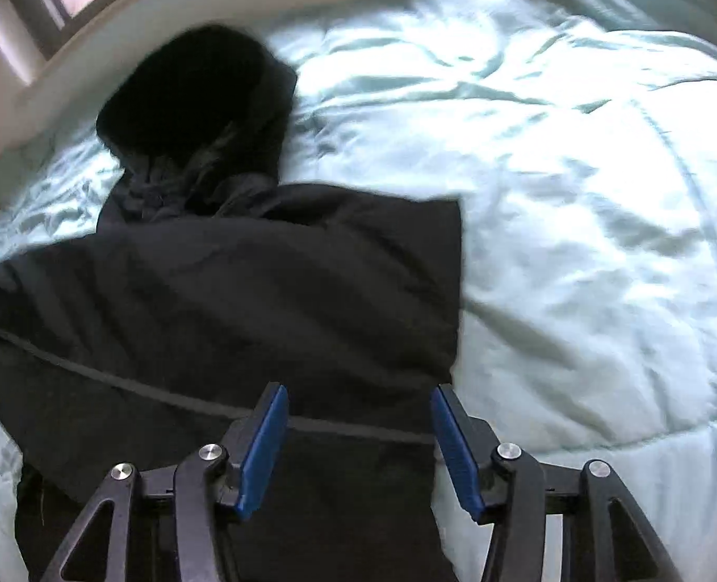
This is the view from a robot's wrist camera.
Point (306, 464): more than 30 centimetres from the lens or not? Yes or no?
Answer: no
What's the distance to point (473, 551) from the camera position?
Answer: 13.7 centimetres
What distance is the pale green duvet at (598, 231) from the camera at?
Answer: 18.7 centimetres
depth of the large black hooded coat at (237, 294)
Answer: 16.9 centimetres
